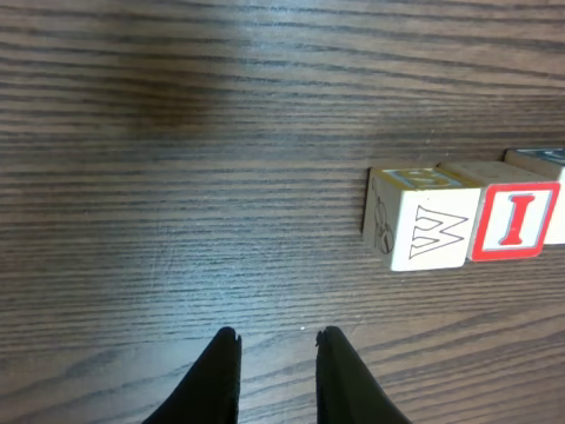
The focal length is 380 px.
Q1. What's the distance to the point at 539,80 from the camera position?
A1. About 15.1 cm from the camera.

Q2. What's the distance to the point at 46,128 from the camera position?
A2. About 12.5 cm from the camera.

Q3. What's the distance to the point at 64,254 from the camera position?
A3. About 14.2 cm from the camera.

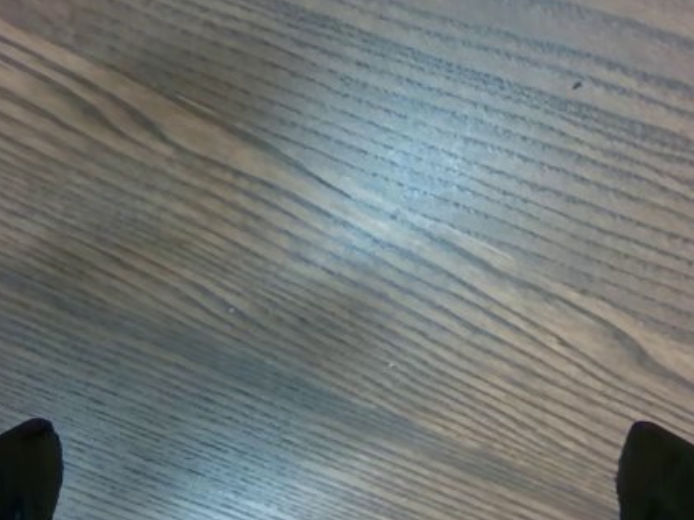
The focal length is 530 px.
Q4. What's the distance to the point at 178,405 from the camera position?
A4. About 18.8 cm from the camera.

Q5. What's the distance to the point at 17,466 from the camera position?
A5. About 7.6 cm from the camera.

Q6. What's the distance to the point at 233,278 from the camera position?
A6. About 18.4 cm from the camera.

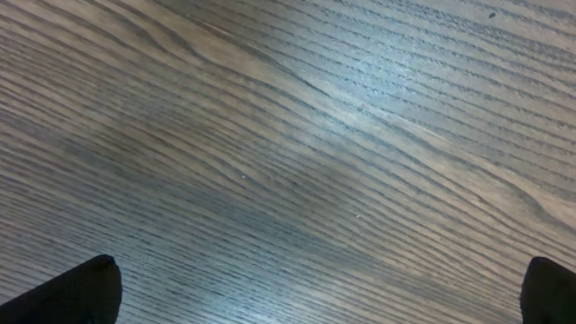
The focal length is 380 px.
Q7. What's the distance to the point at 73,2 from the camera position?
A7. About 17.0 cm from the camera.

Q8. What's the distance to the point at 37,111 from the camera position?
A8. About 17.9 cm from the camera.

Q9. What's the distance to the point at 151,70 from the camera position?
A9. About 17.8 cm from the camera.

